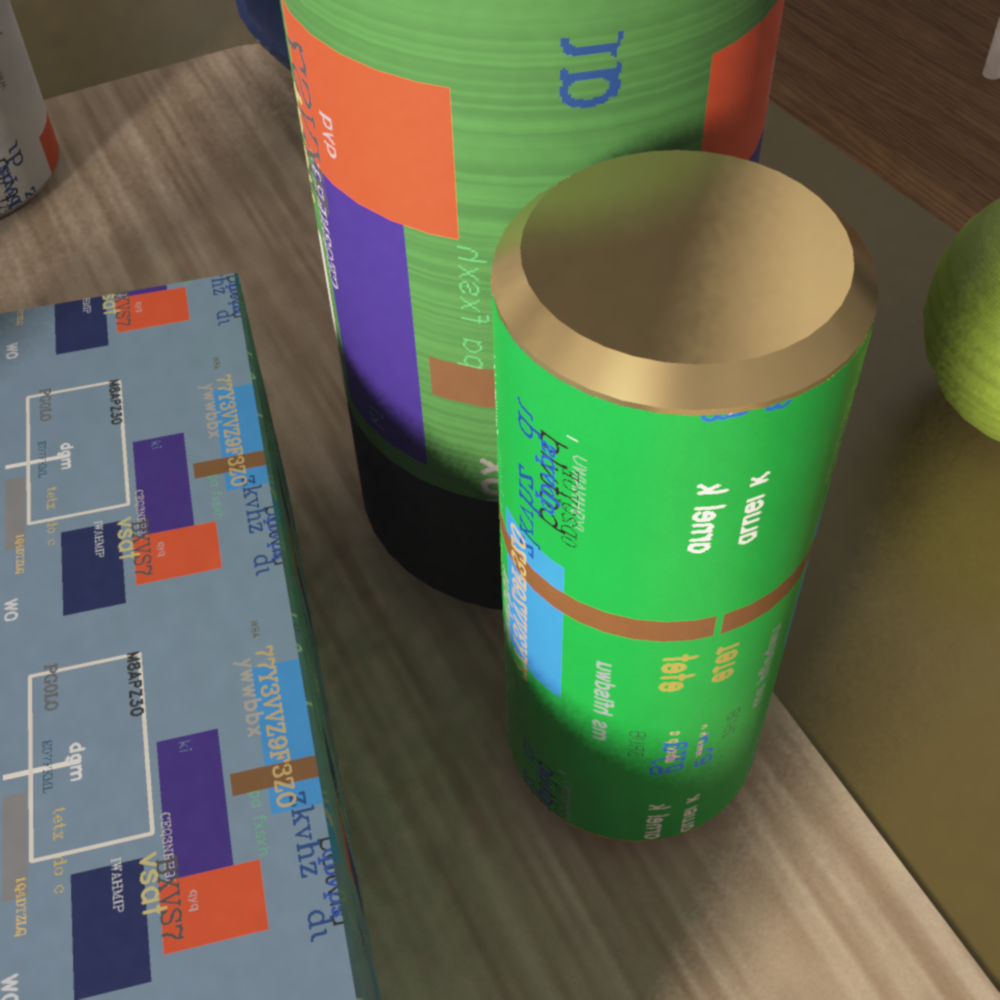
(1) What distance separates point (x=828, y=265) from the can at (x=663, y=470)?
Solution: 3.5 cm.
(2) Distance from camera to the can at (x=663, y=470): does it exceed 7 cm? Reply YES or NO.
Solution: YES.
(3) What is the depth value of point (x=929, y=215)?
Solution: 38.8 cm.
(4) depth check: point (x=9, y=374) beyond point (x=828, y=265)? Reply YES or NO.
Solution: YES.
